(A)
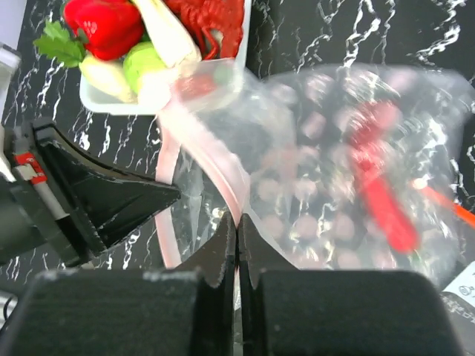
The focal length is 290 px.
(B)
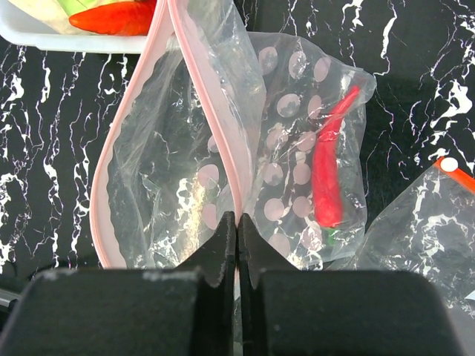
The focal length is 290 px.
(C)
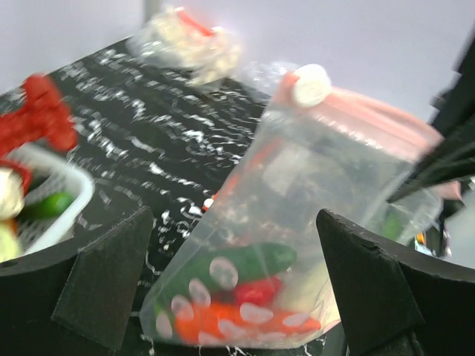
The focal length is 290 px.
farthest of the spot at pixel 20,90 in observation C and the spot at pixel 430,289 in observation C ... The spot at pixel 20,90 in observation C
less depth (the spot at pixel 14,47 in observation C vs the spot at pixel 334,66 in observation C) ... The spot at pixel 14,47 in observation C
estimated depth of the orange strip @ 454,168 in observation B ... 0.330m
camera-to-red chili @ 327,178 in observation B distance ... 0.343m
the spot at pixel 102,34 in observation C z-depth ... 0.720m
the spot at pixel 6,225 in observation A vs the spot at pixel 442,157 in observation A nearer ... The spot at pixel 6,225 in observation A
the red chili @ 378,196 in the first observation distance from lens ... 0.396m
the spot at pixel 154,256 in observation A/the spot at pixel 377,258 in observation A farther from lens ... The spot at pixel 154,256 in observation A
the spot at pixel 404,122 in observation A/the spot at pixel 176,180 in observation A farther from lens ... The spot at pixel 404,122 in observation A
